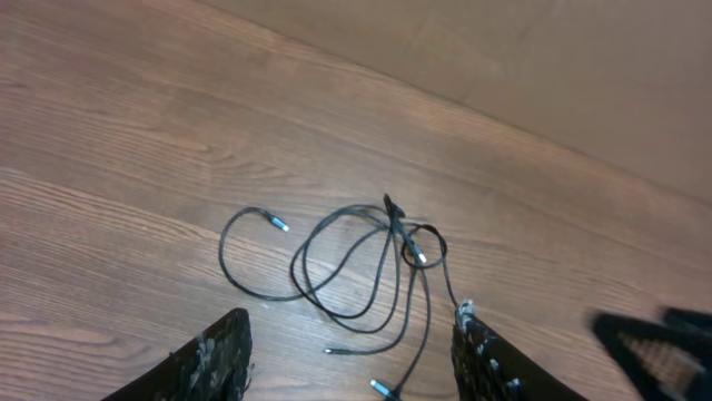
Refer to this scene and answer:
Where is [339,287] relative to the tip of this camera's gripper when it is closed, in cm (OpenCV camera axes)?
(-2.5, 9.6, 44.6)

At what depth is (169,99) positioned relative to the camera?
55.9cm

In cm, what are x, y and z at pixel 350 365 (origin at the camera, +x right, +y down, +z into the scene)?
(-0.9, 23.4, 51.2)

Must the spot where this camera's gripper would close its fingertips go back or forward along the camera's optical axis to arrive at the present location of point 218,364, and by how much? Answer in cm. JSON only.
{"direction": "back", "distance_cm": 2.3}

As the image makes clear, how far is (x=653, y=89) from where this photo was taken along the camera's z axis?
1.927 ft

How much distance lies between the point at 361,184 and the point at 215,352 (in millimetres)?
537

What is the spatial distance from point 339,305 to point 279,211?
0.168 meters

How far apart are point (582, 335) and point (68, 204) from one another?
0.830 meters

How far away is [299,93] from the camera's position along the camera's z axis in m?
0.627

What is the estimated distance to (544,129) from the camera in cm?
73.2

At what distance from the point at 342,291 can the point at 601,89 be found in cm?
55.1

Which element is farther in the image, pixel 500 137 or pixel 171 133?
pixel 500 137

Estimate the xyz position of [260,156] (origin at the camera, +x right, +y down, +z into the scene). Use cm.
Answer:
(-15.2, -7.0, 57.2)

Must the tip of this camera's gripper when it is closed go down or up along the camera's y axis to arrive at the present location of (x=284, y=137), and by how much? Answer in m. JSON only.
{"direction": "up", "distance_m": 0.138}

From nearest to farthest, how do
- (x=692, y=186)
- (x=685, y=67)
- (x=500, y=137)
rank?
(x=685, y=67)
(x=500, y=137)
(x=692, y=186)

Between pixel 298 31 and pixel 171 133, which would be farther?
pixel 298 31

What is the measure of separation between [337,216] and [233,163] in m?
0.181

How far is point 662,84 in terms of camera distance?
1.887 ft

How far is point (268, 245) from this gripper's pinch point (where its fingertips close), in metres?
0.457

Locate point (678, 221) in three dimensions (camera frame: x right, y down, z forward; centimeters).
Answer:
(70.8, 4.4, 79.0)

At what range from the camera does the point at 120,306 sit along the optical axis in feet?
1.503

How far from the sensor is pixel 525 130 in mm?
746

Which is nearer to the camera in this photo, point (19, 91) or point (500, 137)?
point (19, 91)

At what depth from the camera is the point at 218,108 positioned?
1.894 ft

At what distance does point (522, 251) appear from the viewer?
65.2 centimetres

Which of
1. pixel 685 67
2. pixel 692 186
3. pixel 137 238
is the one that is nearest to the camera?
pixel 137 238

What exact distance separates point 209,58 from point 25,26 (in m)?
0.257
